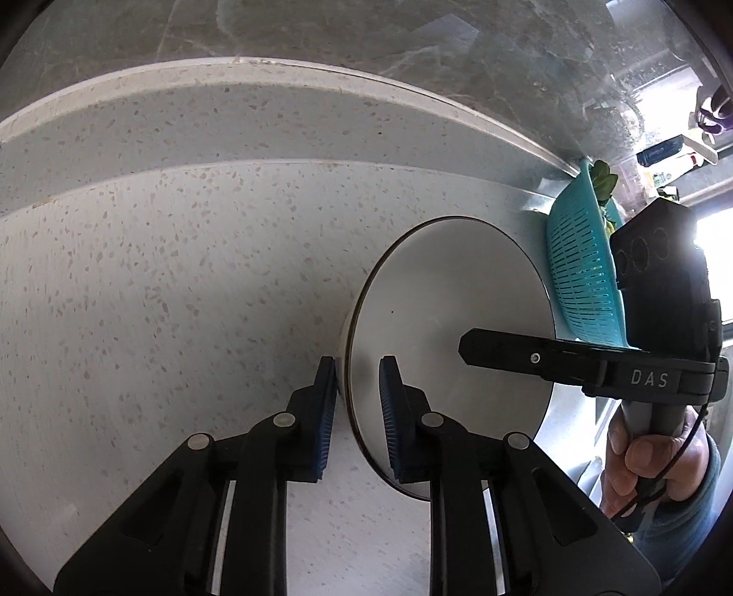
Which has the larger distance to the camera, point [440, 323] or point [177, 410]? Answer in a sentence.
Out of point [440, 323] and point [177, 410], the one further from the camera is point [440, 323].
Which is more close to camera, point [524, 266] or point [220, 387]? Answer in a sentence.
Of point [524, 266] and point [220, 387], the camera is closer to point [220, 387].
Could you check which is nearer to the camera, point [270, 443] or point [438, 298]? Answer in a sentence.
Between point [270, 443] and point [438, 298], the lens is nearest to point [270, 443].
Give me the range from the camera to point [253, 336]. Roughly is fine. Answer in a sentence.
The distance between the lens and point [253, 336] is 0.13 m.
